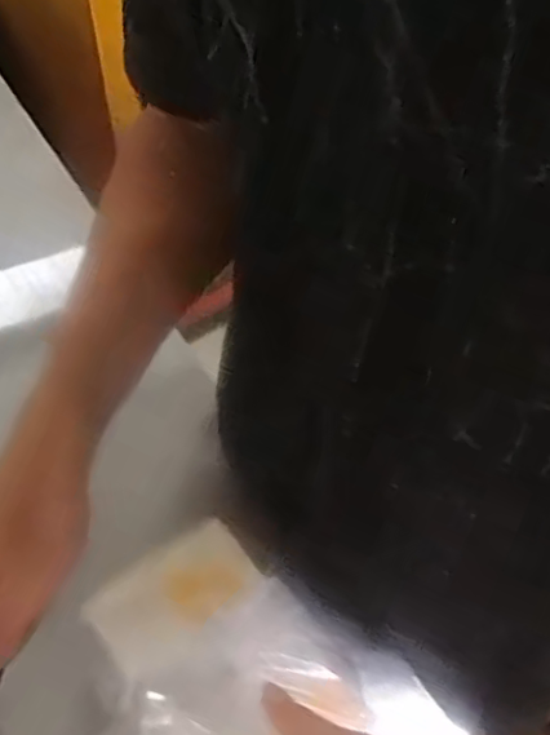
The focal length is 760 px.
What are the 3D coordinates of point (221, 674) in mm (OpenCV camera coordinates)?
(-33, 192, 461)

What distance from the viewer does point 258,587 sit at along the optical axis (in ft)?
1.67

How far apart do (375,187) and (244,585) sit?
274mm

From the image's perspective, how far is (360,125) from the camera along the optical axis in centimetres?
41.3

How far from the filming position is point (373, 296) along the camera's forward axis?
1.409 feet

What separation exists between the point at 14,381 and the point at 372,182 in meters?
0.52

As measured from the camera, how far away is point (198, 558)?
20.47 inches

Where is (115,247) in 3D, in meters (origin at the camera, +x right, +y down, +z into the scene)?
(-0.086, -0.064, 0.413)

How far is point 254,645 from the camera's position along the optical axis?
1.575 feet

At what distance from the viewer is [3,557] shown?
0.34 metres

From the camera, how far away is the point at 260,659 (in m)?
0.47

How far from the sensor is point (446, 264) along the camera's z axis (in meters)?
0.41

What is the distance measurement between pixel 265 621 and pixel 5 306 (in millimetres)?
362

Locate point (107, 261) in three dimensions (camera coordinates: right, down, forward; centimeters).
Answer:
(-9.0, -5.6, 41.1)

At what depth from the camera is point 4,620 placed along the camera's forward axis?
33.3cm
